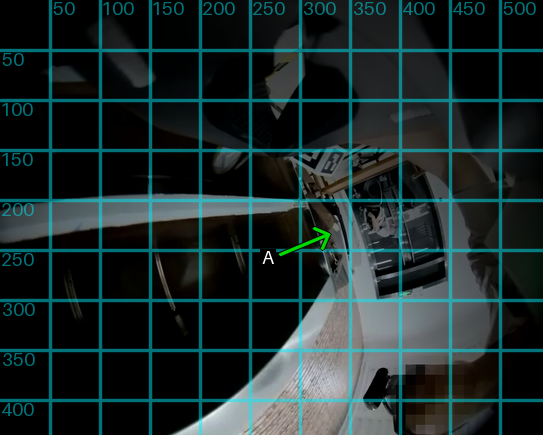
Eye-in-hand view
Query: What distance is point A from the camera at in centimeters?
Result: Roughly 58.1 cm.
